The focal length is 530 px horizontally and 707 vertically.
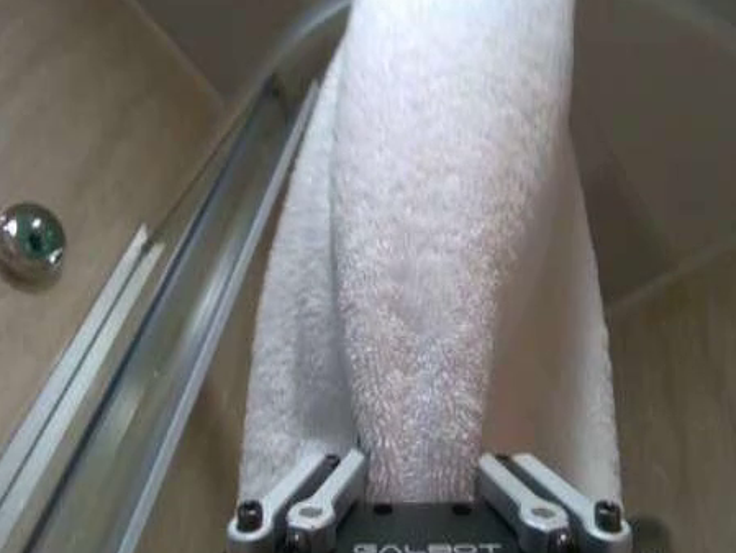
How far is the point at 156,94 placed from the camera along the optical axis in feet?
3.486

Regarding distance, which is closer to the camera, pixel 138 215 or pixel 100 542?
pixel 100 542

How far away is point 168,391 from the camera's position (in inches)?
15.27

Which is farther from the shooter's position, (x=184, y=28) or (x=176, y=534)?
(x=184, y=28)

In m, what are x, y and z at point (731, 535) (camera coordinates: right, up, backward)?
(0.574, -0.306, -0.826)

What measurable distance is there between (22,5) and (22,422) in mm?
560

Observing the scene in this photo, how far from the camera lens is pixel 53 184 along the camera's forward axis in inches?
33.71

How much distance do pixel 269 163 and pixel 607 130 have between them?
0.737 m

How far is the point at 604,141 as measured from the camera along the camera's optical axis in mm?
1026

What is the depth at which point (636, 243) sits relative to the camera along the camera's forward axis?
1.120 metres

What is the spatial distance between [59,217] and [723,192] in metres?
1.187

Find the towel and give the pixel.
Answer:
[443,227]

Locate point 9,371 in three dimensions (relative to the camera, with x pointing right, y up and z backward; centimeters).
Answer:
(-48.0, -9.5, -72.6)

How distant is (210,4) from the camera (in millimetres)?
1063

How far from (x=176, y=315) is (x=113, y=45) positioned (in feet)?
2.516

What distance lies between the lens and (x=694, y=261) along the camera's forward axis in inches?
43.46

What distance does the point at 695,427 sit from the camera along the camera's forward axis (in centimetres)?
95.1

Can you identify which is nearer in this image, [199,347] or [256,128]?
[199,347]
